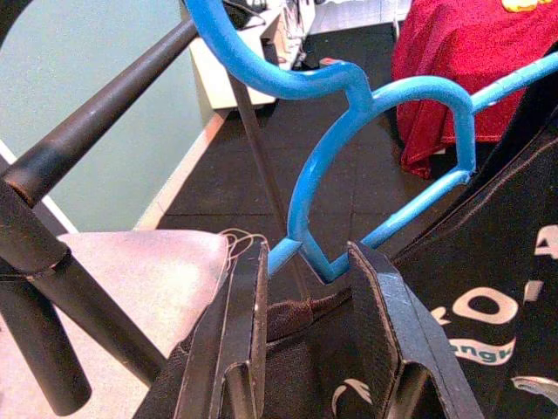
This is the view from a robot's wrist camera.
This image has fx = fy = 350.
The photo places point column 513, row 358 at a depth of 145 mm.
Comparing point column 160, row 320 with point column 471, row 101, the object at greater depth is point column 160, row 320.
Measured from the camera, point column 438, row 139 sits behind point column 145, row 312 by 508 mm.
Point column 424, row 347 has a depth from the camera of 68 mm.
